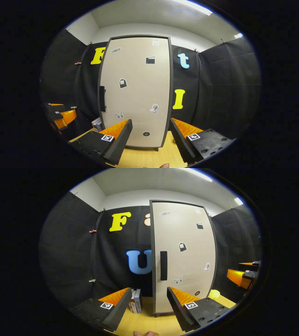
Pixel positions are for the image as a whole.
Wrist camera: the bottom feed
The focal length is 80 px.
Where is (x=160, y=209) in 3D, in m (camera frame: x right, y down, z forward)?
(0.063, -0.278, 0.349)

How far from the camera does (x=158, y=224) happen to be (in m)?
0.34

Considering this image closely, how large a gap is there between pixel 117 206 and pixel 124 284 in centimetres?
123.8

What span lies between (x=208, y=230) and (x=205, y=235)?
0.05 meters

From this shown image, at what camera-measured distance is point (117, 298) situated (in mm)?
91

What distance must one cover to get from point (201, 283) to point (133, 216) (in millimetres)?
1018

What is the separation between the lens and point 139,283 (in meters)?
0.78

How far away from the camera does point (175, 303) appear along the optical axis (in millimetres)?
81

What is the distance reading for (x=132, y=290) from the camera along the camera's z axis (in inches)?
21.99

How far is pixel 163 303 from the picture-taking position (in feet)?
1.07

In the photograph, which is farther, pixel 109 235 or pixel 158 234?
pixel 109 235

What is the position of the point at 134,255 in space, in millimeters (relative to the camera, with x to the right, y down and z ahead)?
(-155, 31, 792)

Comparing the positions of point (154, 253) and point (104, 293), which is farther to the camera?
point (104, 293)

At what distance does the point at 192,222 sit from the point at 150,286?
0.80 m

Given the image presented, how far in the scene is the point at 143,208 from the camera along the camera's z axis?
2.805 feet

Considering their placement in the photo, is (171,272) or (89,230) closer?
(171,272)

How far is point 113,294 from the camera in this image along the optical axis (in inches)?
4.06
